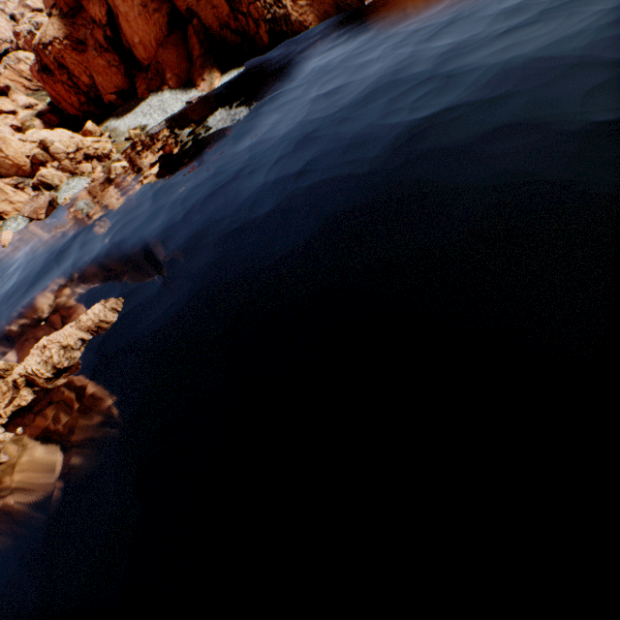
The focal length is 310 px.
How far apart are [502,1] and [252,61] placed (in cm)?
3575

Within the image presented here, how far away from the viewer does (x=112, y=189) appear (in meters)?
32.4

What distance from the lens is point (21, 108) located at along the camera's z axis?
2665 inches

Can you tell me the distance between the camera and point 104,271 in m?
20.3

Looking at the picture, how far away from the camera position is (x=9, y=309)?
75.6ft

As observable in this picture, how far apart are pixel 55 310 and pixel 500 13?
114 ft

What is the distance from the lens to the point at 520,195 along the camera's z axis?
1049 cm

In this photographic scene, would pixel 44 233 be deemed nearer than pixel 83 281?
No

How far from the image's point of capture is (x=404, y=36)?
25328 millimetres

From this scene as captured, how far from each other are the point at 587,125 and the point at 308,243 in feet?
36.2

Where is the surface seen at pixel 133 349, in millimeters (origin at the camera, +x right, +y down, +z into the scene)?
(-7918, 1757, 13883)

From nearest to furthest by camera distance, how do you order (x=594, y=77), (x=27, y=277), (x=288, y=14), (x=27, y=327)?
(x=594, y=77) → (x=27, y=327) → (x=27, y=277) → (x=288, y=14)

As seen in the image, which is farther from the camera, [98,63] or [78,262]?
[98,63]

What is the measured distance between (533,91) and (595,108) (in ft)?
10.5

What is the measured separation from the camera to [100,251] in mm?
22875

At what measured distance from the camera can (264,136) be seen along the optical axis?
2397 cm

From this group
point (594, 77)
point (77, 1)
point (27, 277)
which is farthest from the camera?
point (77, 1)

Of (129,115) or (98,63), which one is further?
(98,63)

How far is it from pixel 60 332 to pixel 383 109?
71.9 feet

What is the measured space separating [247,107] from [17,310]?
2663 cm

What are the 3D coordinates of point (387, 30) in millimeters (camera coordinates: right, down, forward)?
(7067, -25328, 28094)

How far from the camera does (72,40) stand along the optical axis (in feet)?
176

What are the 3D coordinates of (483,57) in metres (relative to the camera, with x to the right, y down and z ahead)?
(9.87, -14.32, 17.59)
